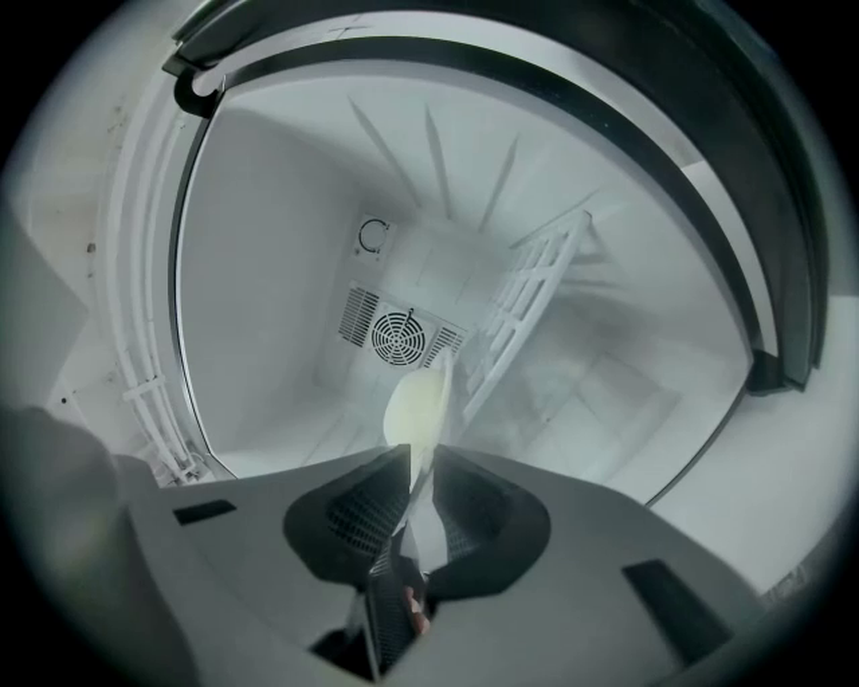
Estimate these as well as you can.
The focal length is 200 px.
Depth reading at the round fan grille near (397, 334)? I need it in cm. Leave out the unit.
28.6
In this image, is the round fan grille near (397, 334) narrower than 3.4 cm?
nope
